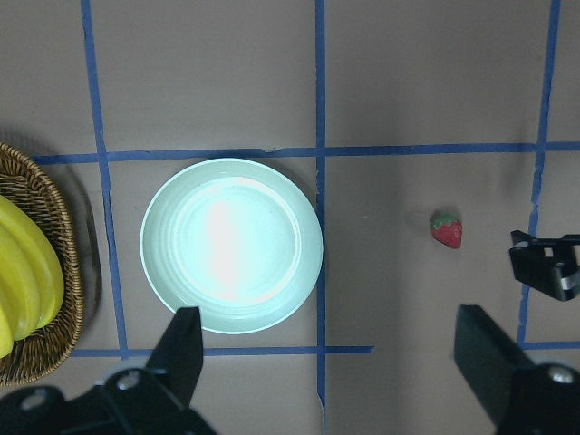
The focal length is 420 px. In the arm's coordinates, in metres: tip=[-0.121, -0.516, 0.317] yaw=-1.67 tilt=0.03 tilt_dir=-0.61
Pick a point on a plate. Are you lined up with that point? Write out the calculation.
Plate: at (230, 242)
Going straight down, the gripper lands at: (310, 201)
Error right in the picture ≈ -0.090 m
Error up in the picture ≈ -0.048 m
Picture right, in the arm's axes = (cos(yaw), sin(yaw)) = (cos(-1.67), sin(-1.67)) = (-0.099, -0.995)
Picture up, in the arm's axes = (-sin(yaw), cos(yaw)) = (0.995, -0.099)
Move = error right × picture right + error up × picture up = -0.090 × (-0.099, -0.995) + (-0.048) × (0.995, -0.099) = (-0.039, 0.094) m
Goal = tip + move = (-0.121, -0.516) + (-0.039, 0.094) = (-0.160, -0.422) m
Length of the move = √((-0.039)² + 0.094²) = 0.102 m
Lined up (within 0.02 m)? 0.102 ≥ 0.02, so no
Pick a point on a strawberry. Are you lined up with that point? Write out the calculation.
Strawberry: at (446, 227)
Going straight down, the gripper lands at: (310, 201)
Error right in the picture ≈ 0.145 m
Error up in the picture ≈ -0.029 m
Picture right, in the arm's axes = (cos(yaw), sin(yaw)) = (cos(-1.67), sin(-1.67)) = (-0.099, -0.995)
Picture up, in the arm's axes = (-sin(yaw), cos(yaw)) = (0.995, -0.099)
Move = error right × picture right + error up × picture up = 0.145 × (-0.099, -0.995) + (-0.029) × (0.995, -0.099) = (-0.043, -0.141) m
Goal = tip + move = (-0.121, -0.516) + (-0.043, -0.141) = (-0.164, -0.657) m
Length of the move = √((-0.043)² + (-0.141)²) = 0.147 m
Lined up (within 0.02 m)? 0.147 ≥ 0.02, so no
